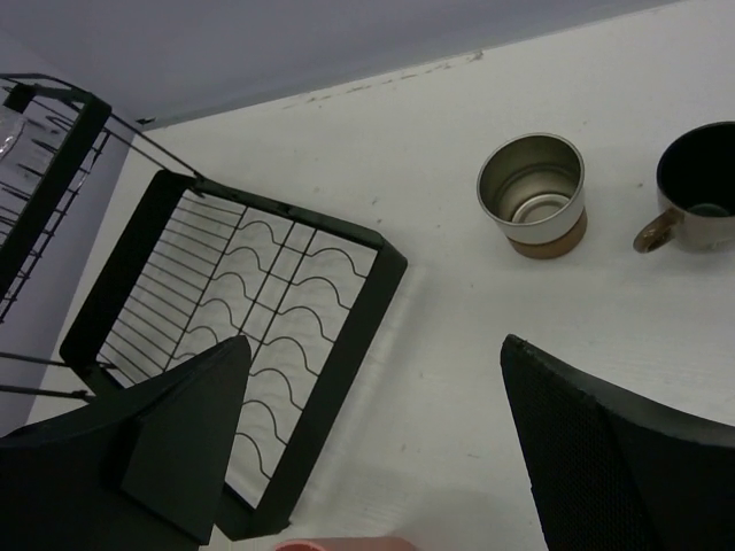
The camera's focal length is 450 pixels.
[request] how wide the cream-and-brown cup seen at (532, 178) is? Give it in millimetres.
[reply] To fit around the cream-and-brown cup seen at (532, 178), the fingers should spread 76 mm.
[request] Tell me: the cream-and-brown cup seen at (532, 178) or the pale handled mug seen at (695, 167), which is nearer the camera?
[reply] Looking at the cream-and-brown cup seen at (532, 178) and the pale handled mug seen at (695, 167), what sits nearer the lens is the pale handled mug.
